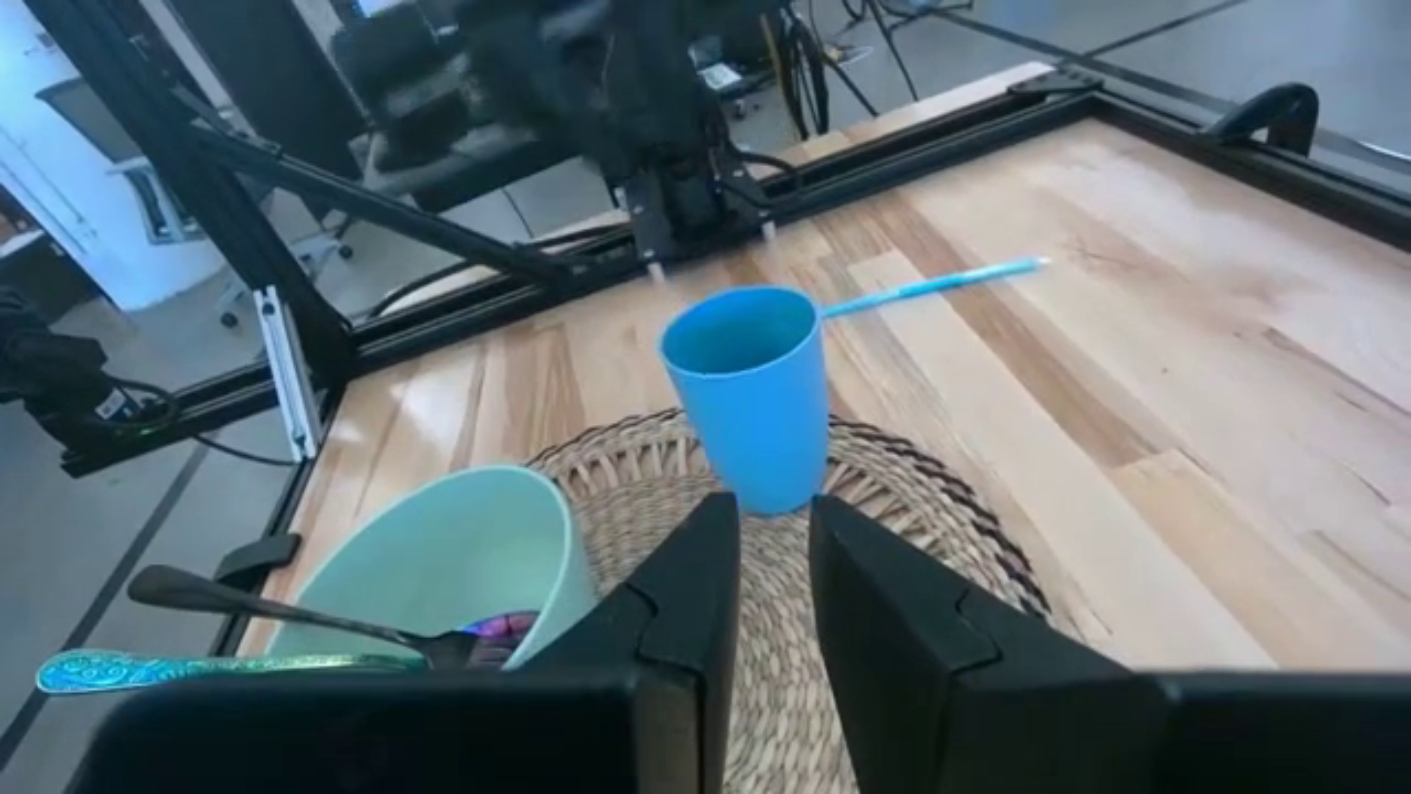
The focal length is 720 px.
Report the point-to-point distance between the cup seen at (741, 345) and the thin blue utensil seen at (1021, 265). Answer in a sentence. My estimate is 253 mm.
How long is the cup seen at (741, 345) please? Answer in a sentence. I'd put the cup seen at (741, 345) at 115 mm.
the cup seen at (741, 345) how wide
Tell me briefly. Looks like 68 mm.
